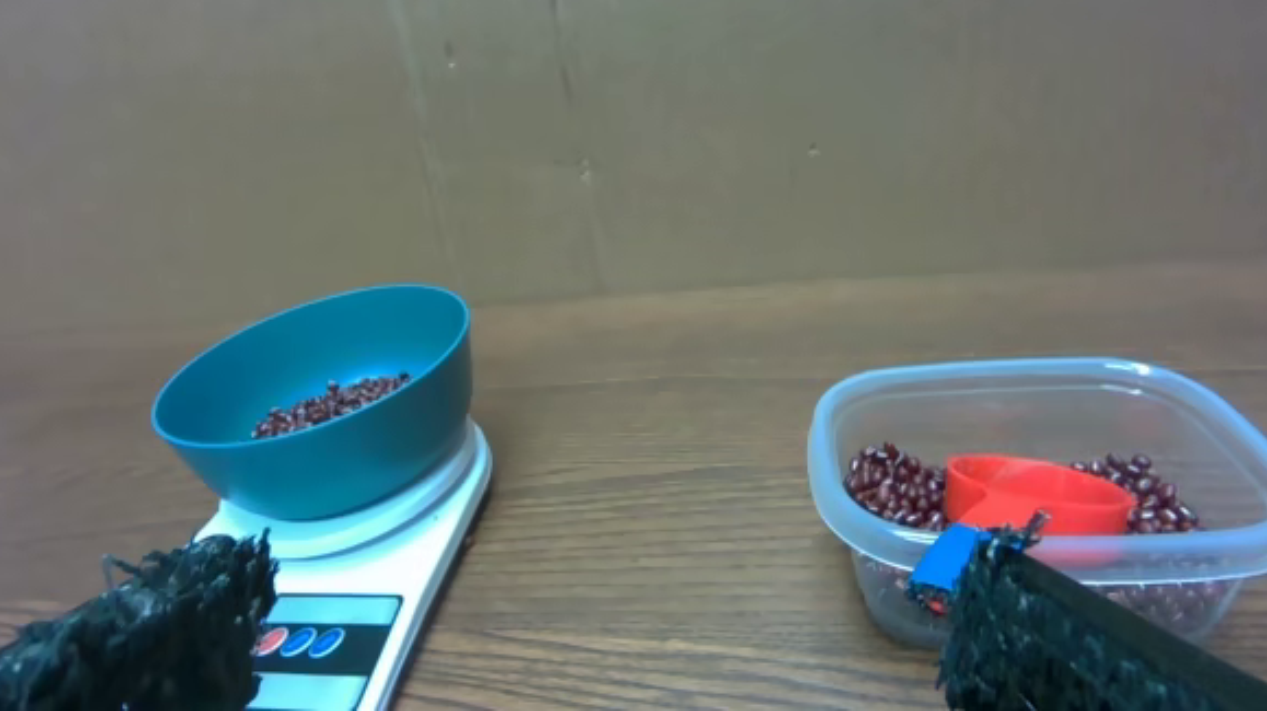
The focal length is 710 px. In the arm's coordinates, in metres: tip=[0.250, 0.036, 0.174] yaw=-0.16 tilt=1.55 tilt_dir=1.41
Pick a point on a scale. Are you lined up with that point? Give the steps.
Scale: pixel (368, 561)
Where the gripper would land if it went straight down: below the picture
Error right in the picture ≈ -0.150 m
Error up in the picture ≈ 0.188 m
Picture right, in the arm's axes = (cos(yaw), sin(yaw)) = (cos(-0.16), sin(-0.16)) = (0.987, -0.159)
Picture up, in the arm's axes = (-sin(yaw), cos(yaw)) = (0.159, 0.987)
Move = error right × picture right + error up × picture up = -0.150 × (0.987, -0.159) + 0.188 × (0.159, 0.987) = (-0.118, 0.209) m
Target = tip + move = (0.250, 0.036) + (-0.118, 0.209) = (0.132, 0.245) m
Distance to move = √((-0.118)² + 0.209²) = 0.240 m
Lined up (within 0.02 m)? 0.240 ≥ 0.02, so no
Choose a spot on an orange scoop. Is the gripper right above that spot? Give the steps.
Orange scoop: pixel (1001, 488)
Where the gripper would land if it went straight down: below the picture
Error right in the picture ≈ 0.129 m
Error up in the picture ≈ 0.147 m
Picture right, in the arm's axes = (cos(yaw), sin(yaw)) = (cos(-0.16), sin(-0.16)) = (0.987, -0.159)
Picture up, in the arm's axes = (-sin(yaw), cos(yaw)) = (0.159, 0.987)
Move = error right × picture right + error up × picture up = 0.129 × (0.987, -0.159) + 0.147 × (0.159, 0.987) = (0.151, 0.125) m
Target = tip + move = (0.250, 0.036) + (0.151, 0.125) = (0.401, 0.161) m
Distance to move = √(0.151² + 0.125²) = 0.196 m
Lined up (within 0.02 m)? 0.196 ≥ 0.02, so no
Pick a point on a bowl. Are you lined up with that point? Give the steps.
Bowl: pixel (373, 331)
Where the gripper would land if it went straight down: below the picture
Error right in the picture ≈ -0.179 m
Error up in the picture ≈ 0.337 m
Picture right, in the arm's axes = (cos(yaw), sin(yaw)) = (cos(-0.16), sin(-0.16)) = (0.987, -0.159)
Picture up, in the arm's axes = (-sin(yaw), cos(yaw)) = (0.159, 0.987)
Move = error right × picture right + error up × picture up = -0.179 × (0.987, -0.159) + 0.337 × (0.159, 0.987) = (-0.123, 0.361) m
Target = tip + move = (0.250, 0.036) + (-0.123, 0.361) = (0.127, 0.397) m
Distance to move = √((-0.123)² + 0.361²) = 0.381 m
Lined up (within 0.02 m)? 0.381 ≥ 0.02, so no
